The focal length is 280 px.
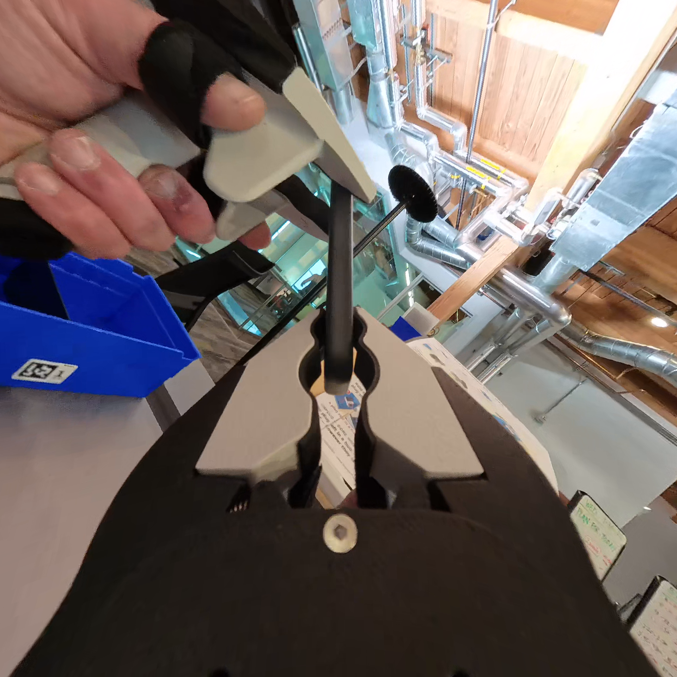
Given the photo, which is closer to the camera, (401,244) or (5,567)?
(5,567)

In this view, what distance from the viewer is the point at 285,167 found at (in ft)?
0.386

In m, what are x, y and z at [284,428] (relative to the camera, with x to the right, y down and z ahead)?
(-0.014, 0.023, 0.073)

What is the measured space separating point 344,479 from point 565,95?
3272 millimetres

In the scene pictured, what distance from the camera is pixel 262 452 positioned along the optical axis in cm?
6.7

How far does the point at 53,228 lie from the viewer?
0.116m

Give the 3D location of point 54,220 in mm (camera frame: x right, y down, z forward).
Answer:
(-112, -46, 112)

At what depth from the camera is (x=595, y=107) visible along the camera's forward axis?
1604 millimetres

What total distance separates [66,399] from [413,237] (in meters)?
3.816

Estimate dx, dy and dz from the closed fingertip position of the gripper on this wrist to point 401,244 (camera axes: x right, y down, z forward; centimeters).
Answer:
(92.3, -136.9, 401.6)

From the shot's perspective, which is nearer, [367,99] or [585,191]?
[585,191]

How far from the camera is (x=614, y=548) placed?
1.084m

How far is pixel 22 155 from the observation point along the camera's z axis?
11.2cm

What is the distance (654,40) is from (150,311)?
228.3 cm

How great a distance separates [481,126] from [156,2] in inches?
150.33

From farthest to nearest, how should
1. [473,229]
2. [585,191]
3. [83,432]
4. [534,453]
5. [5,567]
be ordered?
[473,229], [585,191], [534,453], [83,432], [5,567]

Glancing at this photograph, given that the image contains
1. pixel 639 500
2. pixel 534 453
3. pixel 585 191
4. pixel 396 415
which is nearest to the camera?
pixel 396 415

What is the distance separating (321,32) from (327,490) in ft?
12.586

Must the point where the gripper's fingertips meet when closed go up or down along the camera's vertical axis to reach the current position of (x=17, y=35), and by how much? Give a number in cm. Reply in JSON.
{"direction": "up", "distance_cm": 8.4}

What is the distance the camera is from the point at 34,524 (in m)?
0.224

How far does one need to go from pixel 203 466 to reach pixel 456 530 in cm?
5.4

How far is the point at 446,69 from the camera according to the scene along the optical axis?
2.767 meters

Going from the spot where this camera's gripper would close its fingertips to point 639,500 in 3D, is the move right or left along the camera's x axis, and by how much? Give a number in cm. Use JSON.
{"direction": "right", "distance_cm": 358.8}

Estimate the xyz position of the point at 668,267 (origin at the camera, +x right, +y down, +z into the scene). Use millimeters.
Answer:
(2646, -567, 2276)

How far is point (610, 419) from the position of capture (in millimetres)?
3651

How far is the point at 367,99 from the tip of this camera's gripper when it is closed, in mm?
4603

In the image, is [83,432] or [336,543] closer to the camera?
[336,543]
